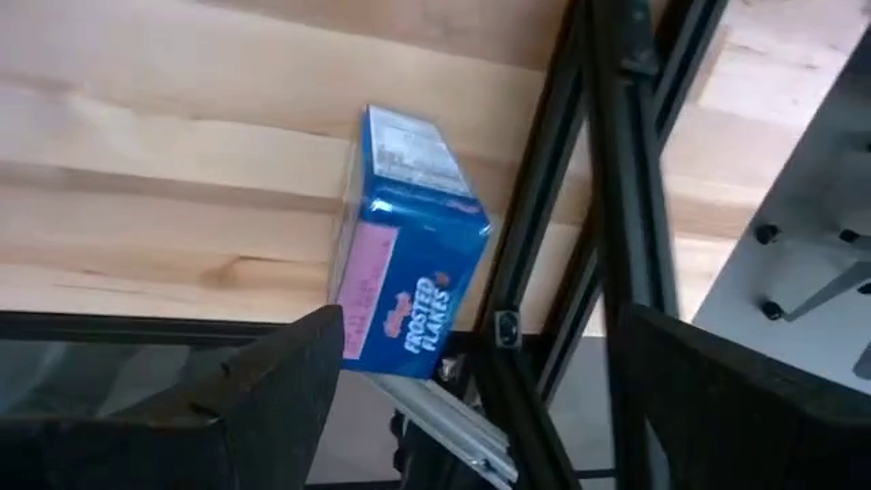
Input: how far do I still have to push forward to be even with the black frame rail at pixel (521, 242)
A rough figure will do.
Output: Still 17 centimetres.
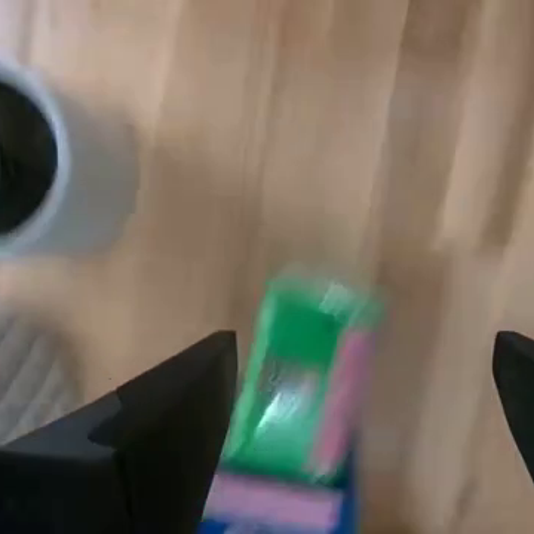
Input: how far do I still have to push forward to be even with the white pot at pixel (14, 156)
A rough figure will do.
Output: Still 14 centimetres.
